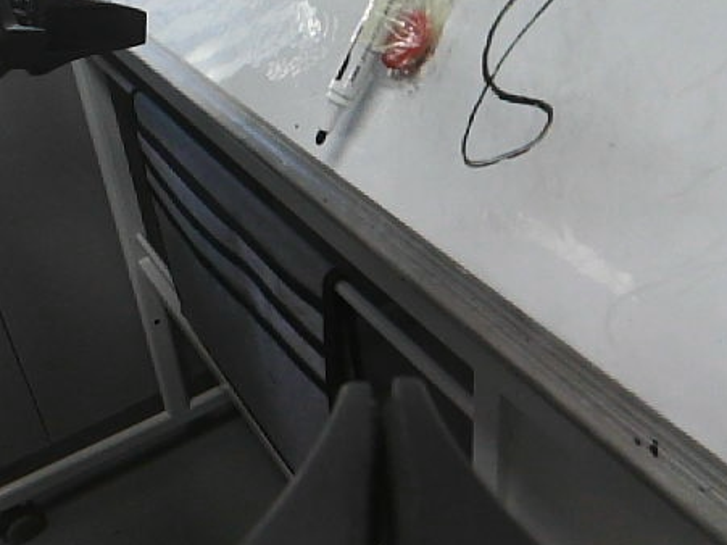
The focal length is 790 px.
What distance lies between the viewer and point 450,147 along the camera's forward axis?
338 millimetres

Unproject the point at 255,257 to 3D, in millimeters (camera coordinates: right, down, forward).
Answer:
(-84, -12, 618)

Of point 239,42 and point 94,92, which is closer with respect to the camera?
point 239,42

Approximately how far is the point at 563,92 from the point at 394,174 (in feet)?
0.295

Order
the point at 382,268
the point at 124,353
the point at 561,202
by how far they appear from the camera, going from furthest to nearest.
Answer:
the point at 124,353 > the point at 382,268 > the point at 561,202

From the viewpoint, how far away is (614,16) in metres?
0.291

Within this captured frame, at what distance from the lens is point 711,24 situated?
262mm

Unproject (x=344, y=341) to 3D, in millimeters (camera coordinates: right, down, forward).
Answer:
(-13, 45, 527)

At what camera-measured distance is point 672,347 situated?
0.824 ft

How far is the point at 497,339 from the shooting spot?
295mm

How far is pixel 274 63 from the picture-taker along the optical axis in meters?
0.452

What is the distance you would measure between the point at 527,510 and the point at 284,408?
1.322ft

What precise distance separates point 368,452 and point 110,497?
4.505ft

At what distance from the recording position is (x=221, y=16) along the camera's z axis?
1.666ft

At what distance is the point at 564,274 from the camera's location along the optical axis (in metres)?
0.285

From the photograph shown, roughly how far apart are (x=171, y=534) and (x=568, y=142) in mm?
1156

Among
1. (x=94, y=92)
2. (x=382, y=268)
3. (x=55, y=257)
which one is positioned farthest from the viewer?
(x=55, y=257)

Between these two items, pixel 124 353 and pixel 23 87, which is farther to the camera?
pixel 124 353

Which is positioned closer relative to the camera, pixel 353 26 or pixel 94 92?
pixel 353 26

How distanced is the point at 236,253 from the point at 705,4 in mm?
462

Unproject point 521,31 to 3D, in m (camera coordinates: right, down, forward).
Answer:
(0.066, -0.100, 0.322)

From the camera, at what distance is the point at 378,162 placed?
370 millimetres

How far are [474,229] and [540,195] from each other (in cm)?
3.2
